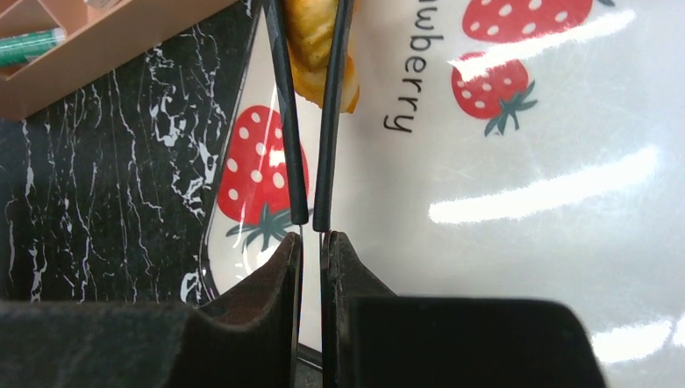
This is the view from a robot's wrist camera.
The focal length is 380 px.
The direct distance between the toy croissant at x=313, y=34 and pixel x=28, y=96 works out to 0.335 m.
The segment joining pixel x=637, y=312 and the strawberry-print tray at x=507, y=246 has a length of 0.051 m.
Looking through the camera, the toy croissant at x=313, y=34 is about 0.126 m away.
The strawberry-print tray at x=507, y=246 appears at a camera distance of 0.168 m.
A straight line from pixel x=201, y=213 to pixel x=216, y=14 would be 0.140 m long.
